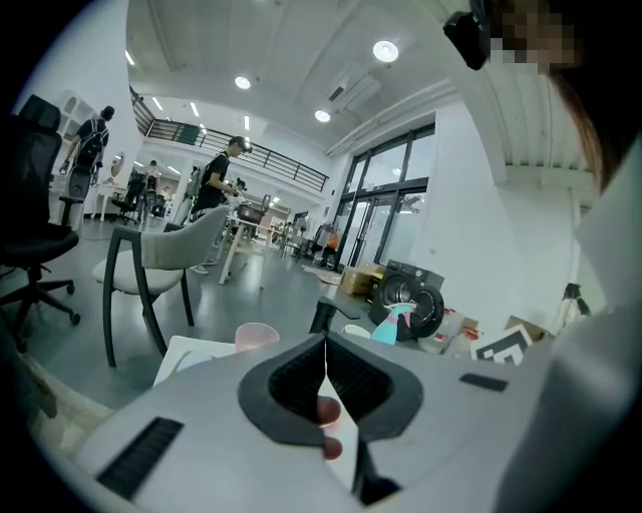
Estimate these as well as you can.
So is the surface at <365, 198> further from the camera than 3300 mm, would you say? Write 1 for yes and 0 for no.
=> 1
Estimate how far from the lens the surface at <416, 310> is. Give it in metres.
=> ~1.260 m.
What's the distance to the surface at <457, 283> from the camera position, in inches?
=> ~66.2 in.
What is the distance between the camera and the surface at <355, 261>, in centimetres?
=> ~403.7 cm.
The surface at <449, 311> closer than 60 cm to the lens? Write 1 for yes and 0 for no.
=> 0
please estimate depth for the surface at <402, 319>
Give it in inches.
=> ~58.3 in.
